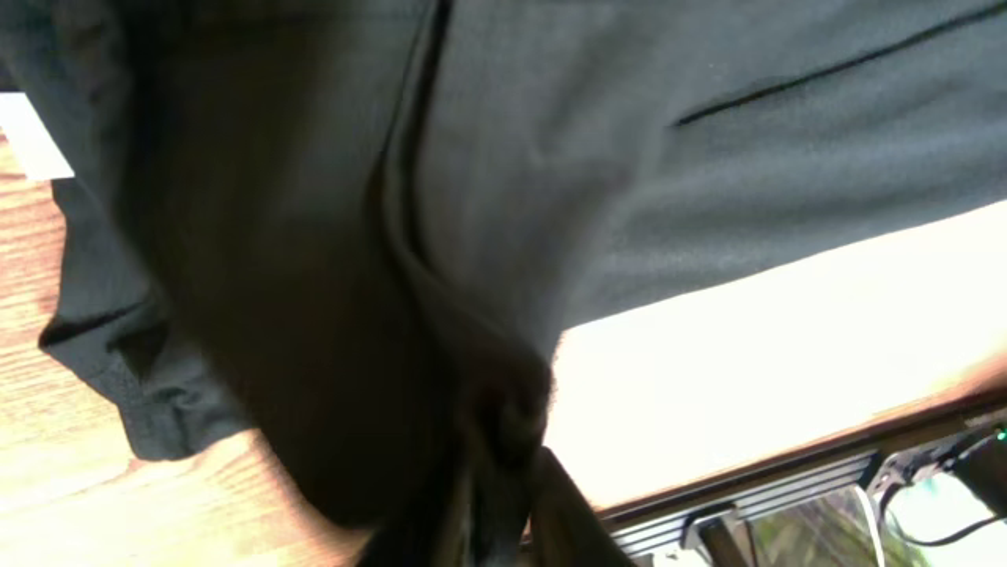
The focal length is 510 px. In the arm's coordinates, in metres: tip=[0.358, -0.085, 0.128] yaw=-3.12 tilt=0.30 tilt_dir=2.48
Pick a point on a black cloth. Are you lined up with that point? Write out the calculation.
Black cloth: at (400, 181)
Going straight down, the gripper lands at: (428, 183)
Gap right in the image: about -0.010 m
Gap up in the image: about 0.001 m
Image right, in the arm's axes = (cos(yaw), sin(yaw)) = (cos(-3.12), sin(-3.12)) = (-1.000, -0.022)
Image up, in the arm's axes = (-sin(yaw), cos(yaw)) = (0.022, -1.000)
Move = gap right * image right + gap up * image up = -0.010 * (-1.000, -0.022) + 0.001 * (0.022, -1.000) = (0.010, -0.001) m
New position = tip + move = (0.358, -0.085) + (0.010, -0.001) = (0.368, -0.086) m
Length of the move = sqrt(0.010^2 + (-0.001)^2) = 0.010 m
Lined up (within 0.02 m)? 0.010 < 0.02, so yes
